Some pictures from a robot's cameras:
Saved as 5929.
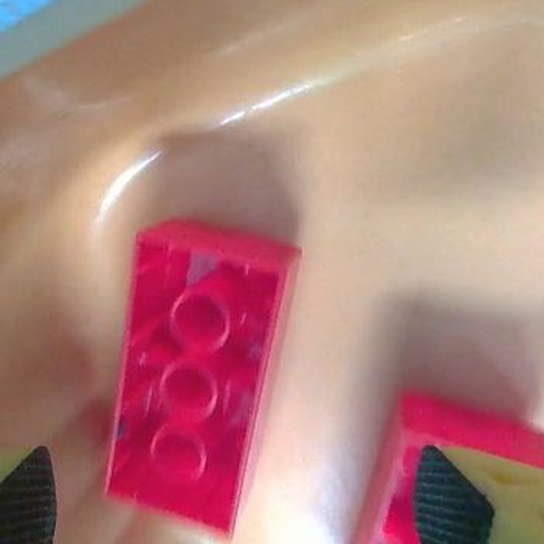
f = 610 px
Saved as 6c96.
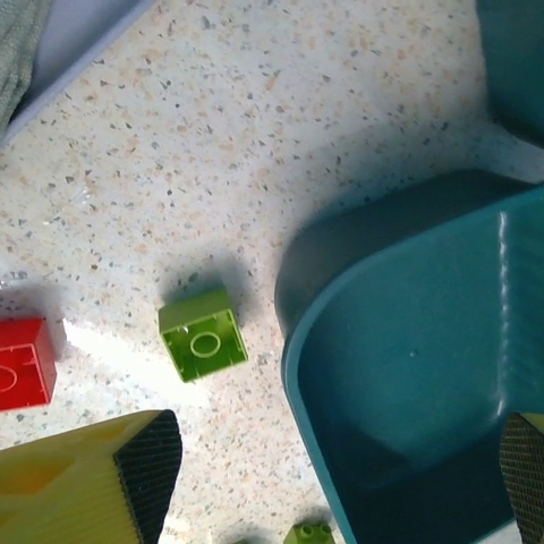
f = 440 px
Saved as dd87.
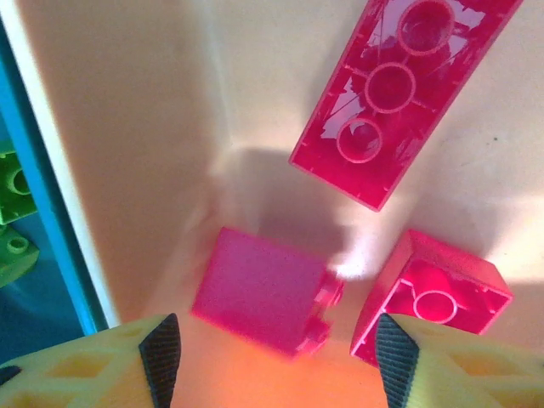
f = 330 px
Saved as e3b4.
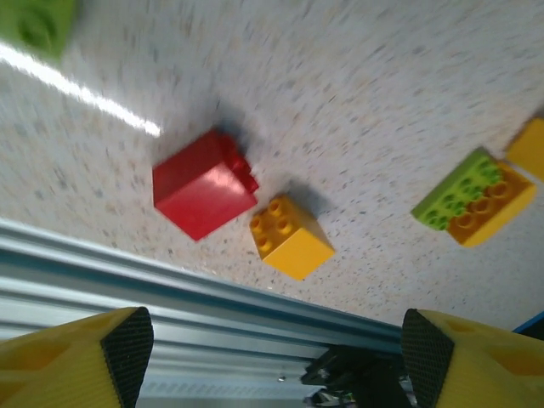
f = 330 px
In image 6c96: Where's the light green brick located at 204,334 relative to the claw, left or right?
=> left
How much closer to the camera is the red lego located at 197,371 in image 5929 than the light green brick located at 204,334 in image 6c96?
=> 78 millimetres
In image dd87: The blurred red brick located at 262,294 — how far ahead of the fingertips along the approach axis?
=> 21 millimetres
